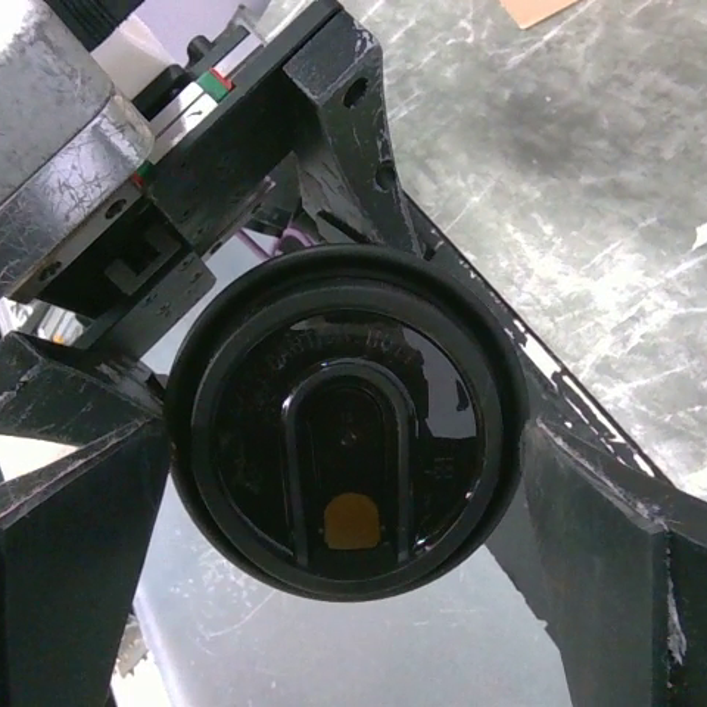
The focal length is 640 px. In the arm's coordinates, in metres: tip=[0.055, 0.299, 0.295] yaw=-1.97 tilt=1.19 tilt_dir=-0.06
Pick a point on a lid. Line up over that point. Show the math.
Lid: pixel (345, 442)
Spot straight below the gripper: (344, 430)
Offset right in the picture ≈ 0.000 m
Offset up in the picture ≈ -0.002 m
Picture right, in the arm's axes = (cos(yaw), sin(yaw)) = (cos(-1.97), sin(-1.97)) = (-0.389, -0.921)
Picture up, in the arm's axes = (-sin(yaw), cos(yaw)) = (0.921, -0.389)
Move = offset right × picture right + offset up × picture up = 0.000 × (-0.389, -0.921) + (-0.002) × (0.921, -0.389) = (-0.002, 0.001) m
Target = tip + move = (0.055, 0.299) + (-0.002, 0.001) = (0.053, 0.300) m
Distance to move = √((-0.002)² + 0.001²) = 0.002 m
Lined up before the move (within 0.02 m)? 0.002 < 0.02, so yes
